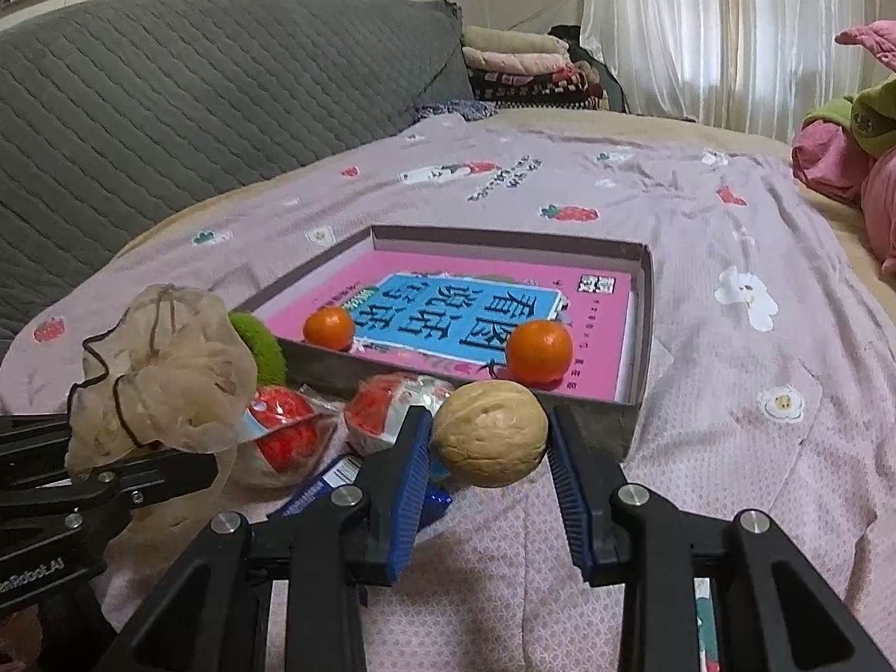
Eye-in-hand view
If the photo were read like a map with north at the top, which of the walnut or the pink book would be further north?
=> the pink book
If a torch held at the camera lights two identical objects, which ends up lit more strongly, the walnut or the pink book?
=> the walnut
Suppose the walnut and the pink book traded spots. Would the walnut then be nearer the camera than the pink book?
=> no
